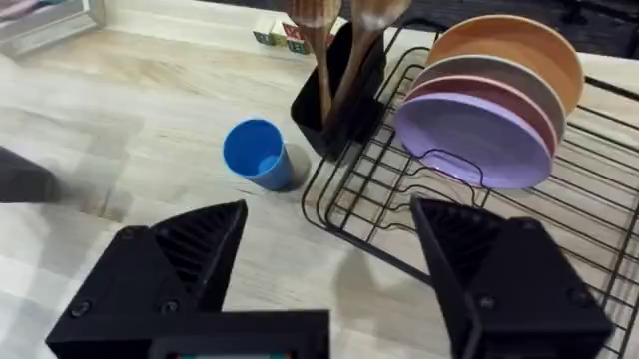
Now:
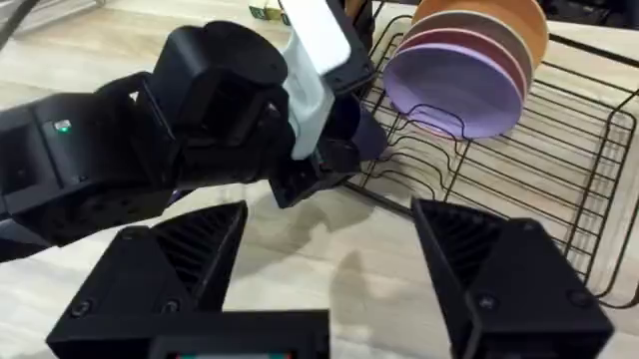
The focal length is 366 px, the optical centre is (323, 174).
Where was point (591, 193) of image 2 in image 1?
[626, 256]
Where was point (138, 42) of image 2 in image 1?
[137, 67]
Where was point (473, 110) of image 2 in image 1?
[494, 160]
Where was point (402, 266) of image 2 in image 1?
[409, 330]
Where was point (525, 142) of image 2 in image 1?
[552, 192]
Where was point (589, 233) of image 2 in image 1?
[624, 304]
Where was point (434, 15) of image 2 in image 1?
[450, 59]
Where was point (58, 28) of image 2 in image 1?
[59, 50]
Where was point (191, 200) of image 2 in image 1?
hidden
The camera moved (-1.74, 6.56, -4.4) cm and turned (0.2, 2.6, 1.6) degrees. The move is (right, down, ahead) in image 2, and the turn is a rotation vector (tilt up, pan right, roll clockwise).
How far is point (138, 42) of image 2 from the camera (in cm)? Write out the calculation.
Same point in image 1: (137, 67)
Lens distortion: small
Corrected for the turn = (137, 67) rotated by (-0.2, -2.6, -1.6) degrees = (113, 71)
Parallax in y = 71 - 42 = 29 px
Pixels from centre = 71 - 174 = -103 px
Depth = (focal length · move down - pixels from centre · move ahead) / parallax = (366 · 6.56 - (-103) · (-4.4)) / 29 = (2400.96 - 453.2) / 29 = 1947.76 / 29 = 67.2 cm
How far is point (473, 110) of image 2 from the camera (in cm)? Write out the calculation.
Same point in image 1: (494, 160)
Lens distortion: small
Corrected for the turn = (494, 160) rotated by (-0.2, -2.6, -1.6) degrees = (474, 157)
Parallax in y = 157 - 110 = 47 px
Pixels from centre = 157 - 174 = -17 px
Depth = (focal length · move down - pixels from centre · move ahead) / parallax = (366 · 6.56 - (-17) · (-4.4)) / 47 = (2400.96 - 74.8) / 47 = 2326.16 / 47 = 49.5 cm
